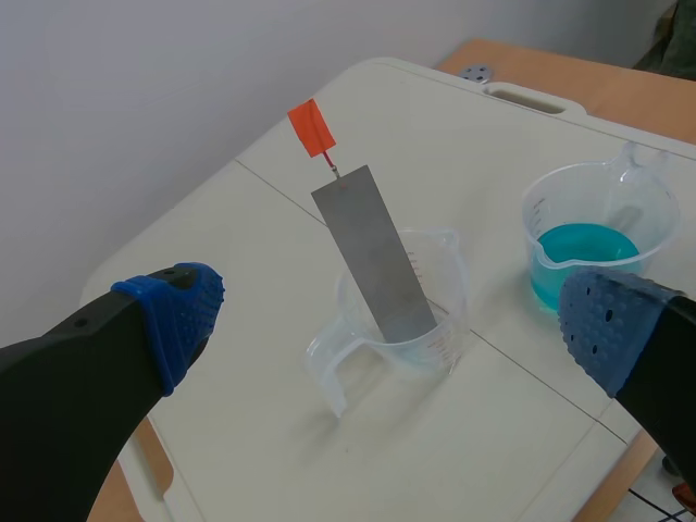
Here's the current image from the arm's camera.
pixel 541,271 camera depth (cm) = 31.1
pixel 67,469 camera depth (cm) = 6.8
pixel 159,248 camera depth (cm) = 54.6
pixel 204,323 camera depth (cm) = 10.6
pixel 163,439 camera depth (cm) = 38.2
